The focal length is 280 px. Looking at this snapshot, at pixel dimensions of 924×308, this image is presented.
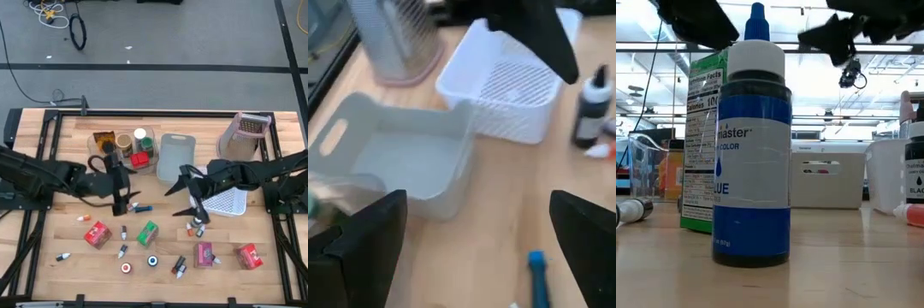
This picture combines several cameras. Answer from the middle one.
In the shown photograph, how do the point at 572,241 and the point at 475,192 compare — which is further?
the point at 475,192

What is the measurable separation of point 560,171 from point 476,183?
106 mm

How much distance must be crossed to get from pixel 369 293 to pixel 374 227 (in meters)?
0.017

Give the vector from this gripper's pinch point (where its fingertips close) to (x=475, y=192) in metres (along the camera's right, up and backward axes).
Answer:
(0.009, -0.030, -0.245)

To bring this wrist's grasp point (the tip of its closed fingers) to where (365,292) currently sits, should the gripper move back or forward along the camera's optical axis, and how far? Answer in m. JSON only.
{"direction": "back", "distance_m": 0.040}

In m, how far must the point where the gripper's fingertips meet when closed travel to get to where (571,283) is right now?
0.225

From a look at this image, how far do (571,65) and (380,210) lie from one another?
0.409 feet

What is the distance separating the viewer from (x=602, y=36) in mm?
487

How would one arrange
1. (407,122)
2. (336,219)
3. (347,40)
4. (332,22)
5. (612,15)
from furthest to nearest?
(332,22)
(347,40)
(612,15)
(407,122)
(336,219)

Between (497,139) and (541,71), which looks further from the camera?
(541,71)

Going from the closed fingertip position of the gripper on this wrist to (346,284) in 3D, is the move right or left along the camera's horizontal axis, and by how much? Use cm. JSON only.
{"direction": "left", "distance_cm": 3.3}

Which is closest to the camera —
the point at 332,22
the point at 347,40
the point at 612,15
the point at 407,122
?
the point at 407,122

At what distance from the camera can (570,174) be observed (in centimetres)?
34.7

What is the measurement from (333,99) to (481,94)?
285 millimetres

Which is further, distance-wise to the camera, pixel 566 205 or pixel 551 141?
pixel 551 141

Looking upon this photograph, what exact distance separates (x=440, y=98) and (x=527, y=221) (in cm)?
25.3

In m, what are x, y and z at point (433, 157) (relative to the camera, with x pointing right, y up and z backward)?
(-0.041, -0.006, -0.397)

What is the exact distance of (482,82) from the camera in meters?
0.462

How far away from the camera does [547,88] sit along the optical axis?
0.430 meters

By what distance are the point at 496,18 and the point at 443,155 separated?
231 mm

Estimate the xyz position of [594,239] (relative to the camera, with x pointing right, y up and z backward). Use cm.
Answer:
(3.8, -2.4, -7.8)

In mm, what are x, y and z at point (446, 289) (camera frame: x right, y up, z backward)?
(-17, -145, -294)

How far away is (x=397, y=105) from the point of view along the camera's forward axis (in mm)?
481

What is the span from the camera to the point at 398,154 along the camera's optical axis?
0.412 m

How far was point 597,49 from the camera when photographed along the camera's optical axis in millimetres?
469

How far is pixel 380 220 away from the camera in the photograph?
3.11 inches

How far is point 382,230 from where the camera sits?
79 millimetres
